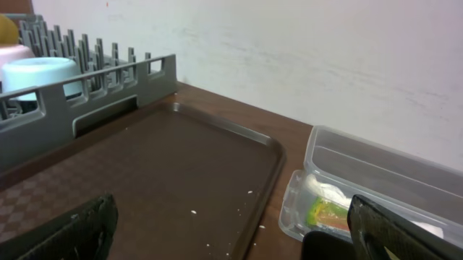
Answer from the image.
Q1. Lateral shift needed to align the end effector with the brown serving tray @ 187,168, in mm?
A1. 68 mm to the left

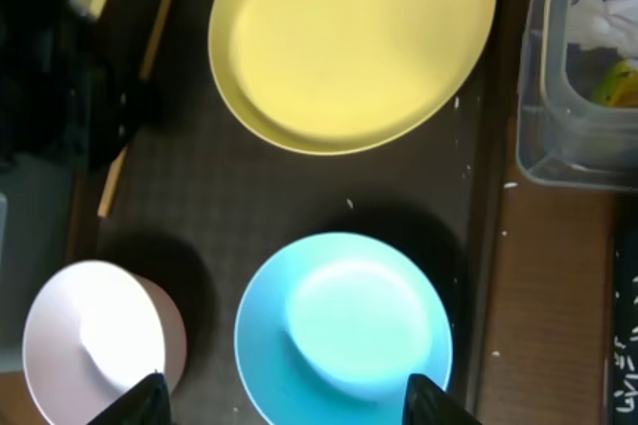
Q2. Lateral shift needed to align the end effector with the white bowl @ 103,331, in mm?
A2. 136 mm to the left

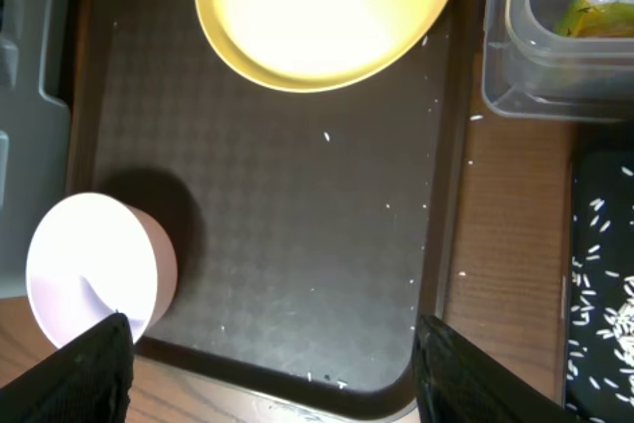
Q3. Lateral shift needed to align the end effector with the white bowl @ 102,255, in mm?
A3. 137 mm to the left

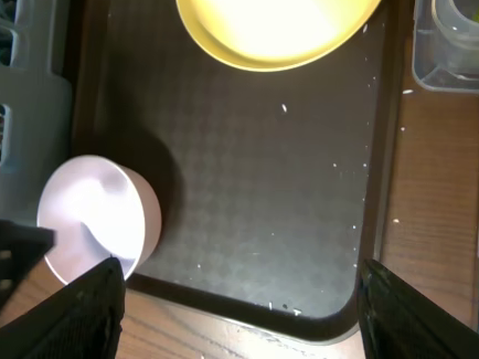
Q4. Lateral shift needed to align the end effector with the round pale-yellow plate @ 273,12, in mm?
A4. 30 mm to the right

